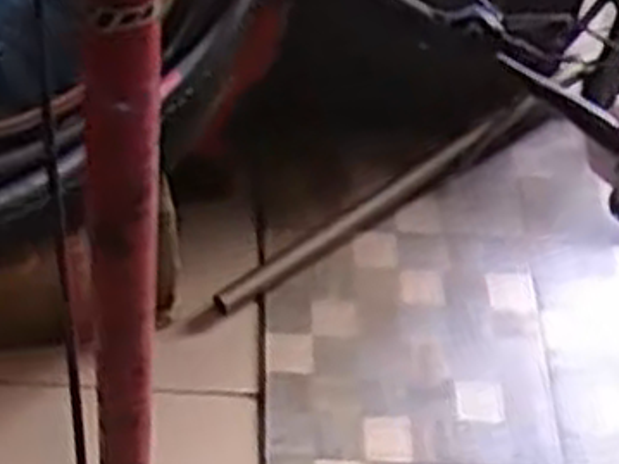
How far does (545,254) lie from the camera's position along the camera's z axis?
193.2 centimetres

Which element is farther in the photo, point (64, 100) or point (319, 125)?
point (319, 125)

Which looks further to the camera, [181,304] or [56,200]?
[181,304]

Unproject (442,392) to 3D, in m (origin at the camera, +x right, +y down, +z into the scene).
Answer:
(0.178, 0.216, 1.752)

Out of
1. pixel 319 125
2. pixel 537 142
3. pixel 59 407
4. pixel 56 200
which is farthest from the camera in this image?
pixel 537 142

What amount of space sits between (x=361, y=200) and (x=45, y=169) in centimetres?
60.1

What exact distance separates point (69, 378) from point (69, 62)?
41.4 centimetres

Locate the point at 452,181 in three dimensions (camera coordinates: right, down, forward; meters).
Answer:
(0.214, -0.075, 1.959)

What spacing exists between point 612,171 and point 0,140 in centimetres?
66.5

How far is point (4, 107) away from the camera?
146.9 cm

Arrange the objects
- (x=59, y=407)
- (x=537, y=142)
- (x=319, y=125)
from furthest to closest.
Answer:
(x=537, y=142), (x=319, y=125), (x=59, y=407)

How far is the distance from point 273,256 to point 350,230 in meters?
0.13

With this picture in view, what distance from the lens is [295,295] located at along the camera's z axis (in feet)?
5.92

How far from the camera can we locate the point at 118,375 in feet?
2.71

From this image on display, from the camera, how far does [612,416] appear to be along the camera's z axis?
5.772 ft

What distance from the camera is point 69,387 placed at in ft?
5.54

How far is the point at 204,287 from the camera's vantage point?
178.3 centimetres

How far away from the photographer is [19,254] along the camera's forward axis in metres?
1.51

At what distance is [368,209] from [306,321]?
0.21 m

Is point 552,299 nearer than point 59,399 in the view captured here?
No

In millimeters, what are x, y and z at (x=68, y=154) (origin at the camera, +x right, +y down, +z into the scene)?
(-263, -85, 1413)

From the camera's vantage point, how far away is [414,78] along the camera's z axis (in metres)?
1.56

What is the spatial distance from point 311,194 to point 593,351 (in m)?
0.46
